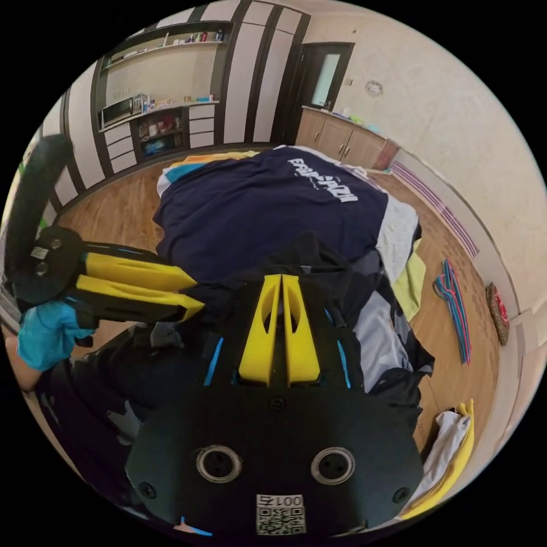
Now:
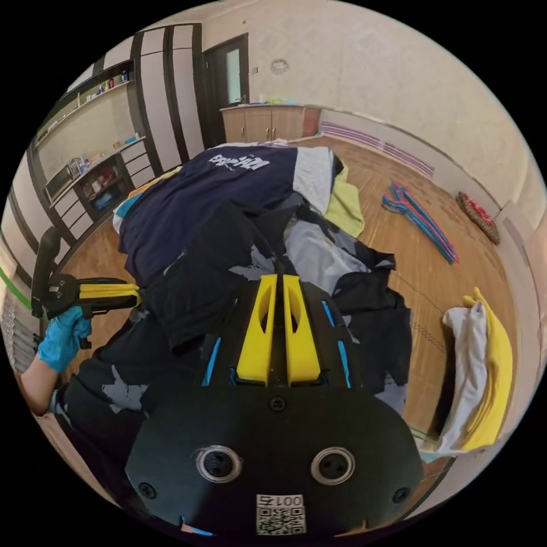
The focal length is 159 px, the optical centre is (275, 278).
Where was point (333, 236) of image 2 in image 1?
[395, 319]
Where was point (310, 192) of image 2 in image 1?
[388, 256]
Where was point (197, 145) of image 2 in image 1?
[265, 130]
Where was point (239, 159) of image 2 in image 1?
[324, 176]
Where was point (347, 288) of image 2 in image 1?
[391, 381]
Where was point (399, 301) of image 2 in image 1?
[418, 399]
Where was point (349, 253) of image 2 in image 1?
[401, 342]
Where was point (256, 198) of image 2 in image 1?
[341, 244]
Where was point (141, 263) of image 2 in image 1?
[180, 259]
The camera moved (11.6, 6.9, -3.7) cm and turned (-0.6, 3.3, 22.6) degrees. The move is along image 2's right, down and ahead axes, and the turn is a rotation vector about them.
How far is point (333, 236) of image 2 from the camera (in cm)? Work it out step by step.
In image 1: (395, 319)
Lens distortion: too large to triangulate
Depth by eye: about 30.6 cm
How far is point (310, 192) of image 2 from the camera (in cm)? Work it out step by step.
In image 1: (388, 256)
Lens distortion: too large to triangulate
Depth by eye: about 36.2 cm
